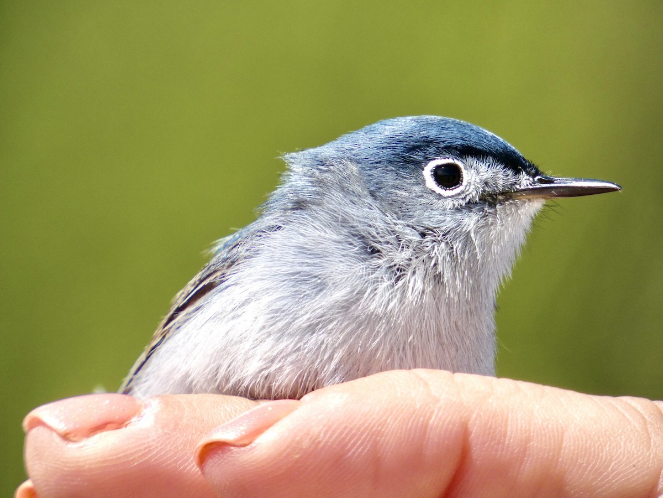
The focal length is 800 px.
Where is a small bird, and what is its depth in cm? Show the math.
Location: (358, 266)
Edge pixels: (120, 390), (613, 183)
Apparent size = √((613 − 120)² + (390 − 183)²) = 535 px
Actual size ≈ 4.8 cm
Distance from the camera = focal length × actual size ÷ apparent size = 800 × 4.8 ÷ 535 = 7.2 cm
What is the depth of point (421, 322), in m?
0.068
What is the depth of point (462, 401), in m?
0.060
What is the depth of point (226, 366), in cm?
6.8
